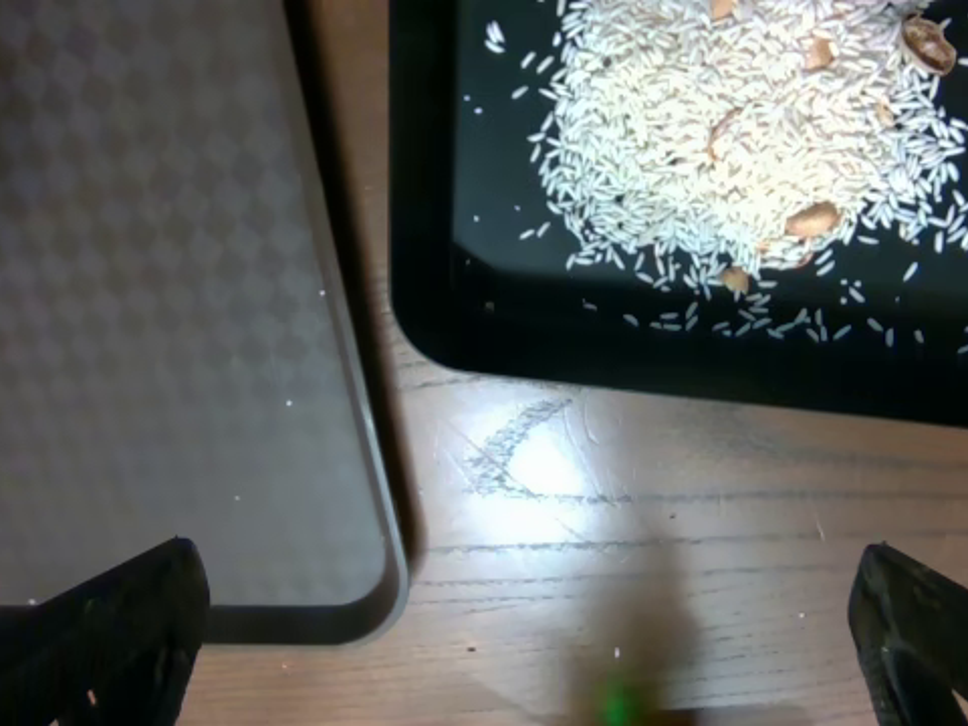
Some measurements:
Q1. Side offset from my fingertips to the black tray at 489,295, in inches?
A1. left: 0.5in

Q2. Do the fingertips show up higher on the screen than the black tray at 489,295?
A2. no

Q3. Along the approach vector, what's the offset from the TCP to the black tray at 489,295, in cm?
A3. around 16.4cm

